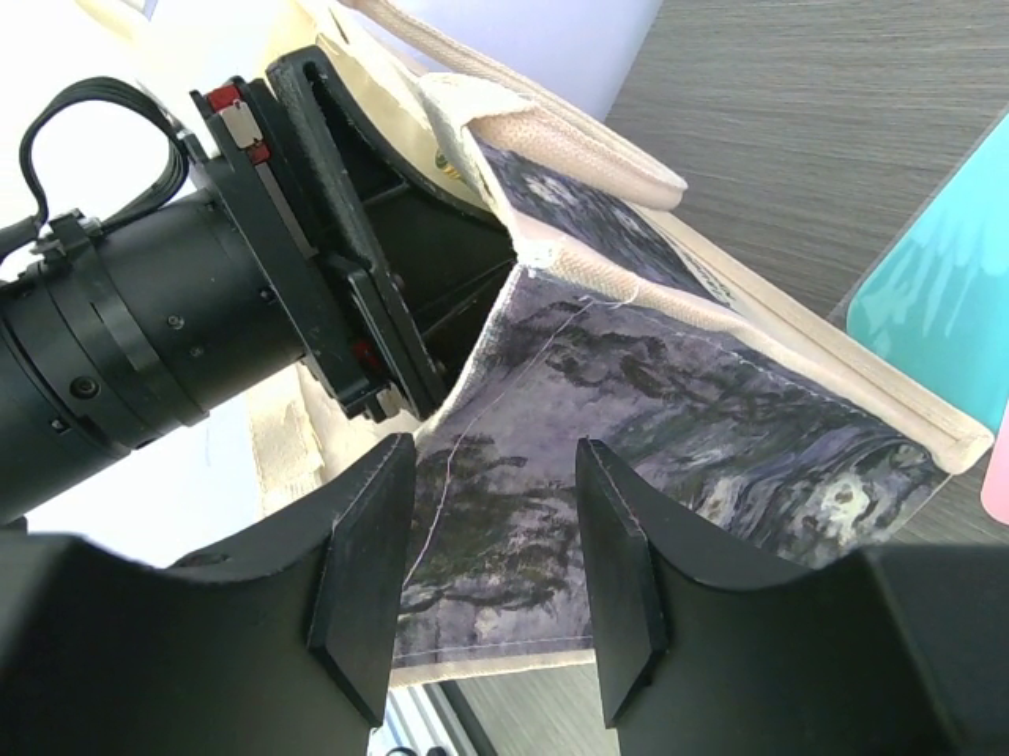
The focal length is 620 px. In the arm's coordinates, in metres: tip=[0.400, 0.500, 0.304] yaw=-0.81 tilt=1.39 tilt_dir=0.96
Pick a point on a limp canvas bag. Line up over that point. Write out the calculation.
Limp canvas bag: at (807, 471)
Where the gripper would land: (899, 563)
Offset right in the picture ≈ -0.010 m
Offset up in the picture ≈ 0.039 m
Picture right, in the arm's axes = (cos(yaw), sin(yaw)) = (cos(-0.81), sin(-0.81)) = (0.689, -0.724)
Picture up, in the arm's axes = (-sin(yaw), cos(yaw)) = (0.724, 0.689)
Move = offset right * picture right + offset up * picture up = -0.010 * (0.689, -0.724) + 0.039 * (0.724, 0.689) = (0.021, 0.034) m
New position = tip + move = (0.400, 0.500) + (0.021, 0.034) = (0.421, 0.534) m
Distance to move = sqrt(0.021^2 + 0.034^2) = 0.040 m
Lined up before the move (within 0.02 m)? 0.040 >= 0.02, so no
